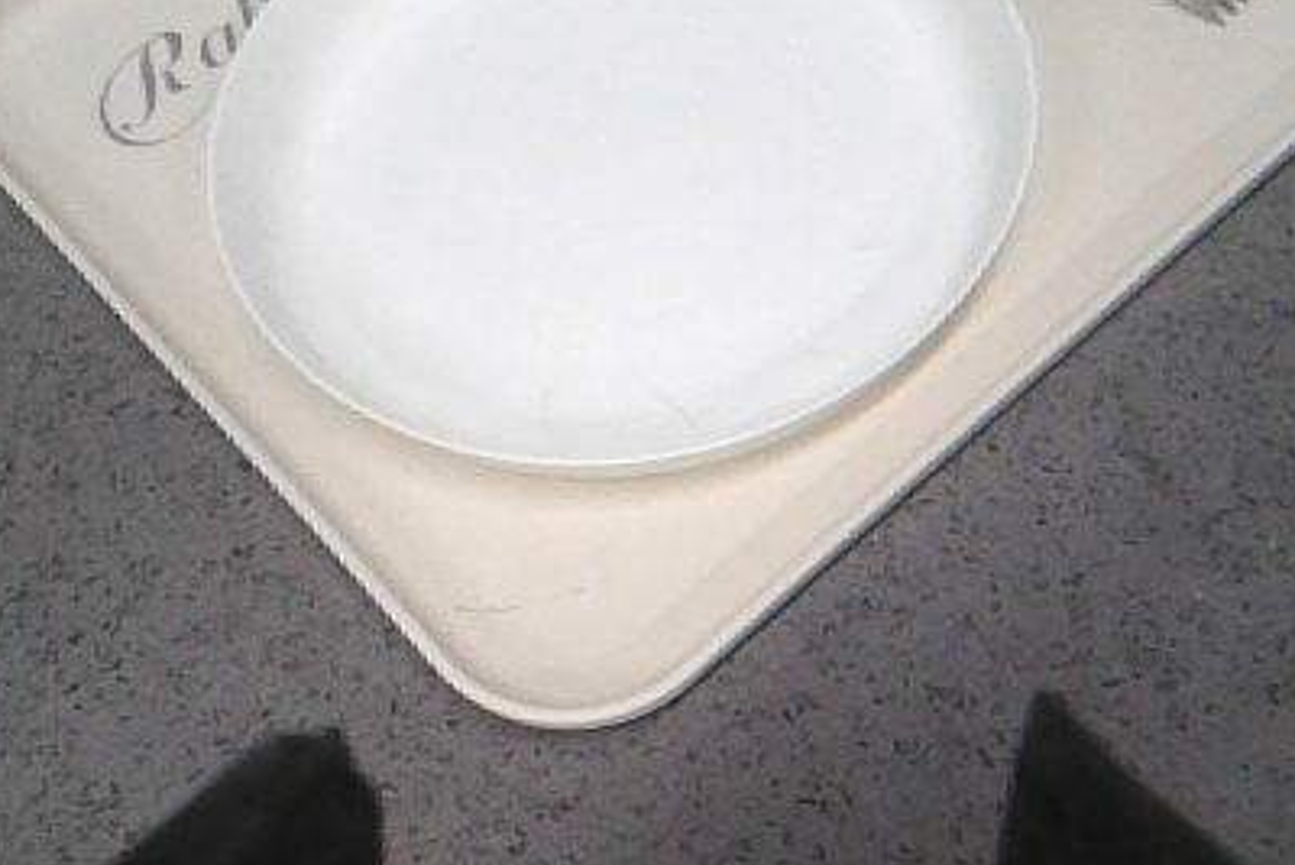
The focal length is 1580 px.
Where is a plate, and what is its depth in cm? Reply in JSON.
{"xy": [623, 144], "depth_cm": 37.0}
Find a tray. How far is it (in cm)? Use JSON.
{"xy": [571, 597], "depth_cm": 31.7}
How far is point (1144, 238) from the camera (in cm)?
34.5
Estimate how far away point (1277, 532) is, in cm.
31.0
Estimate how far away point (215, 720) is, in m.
0.31
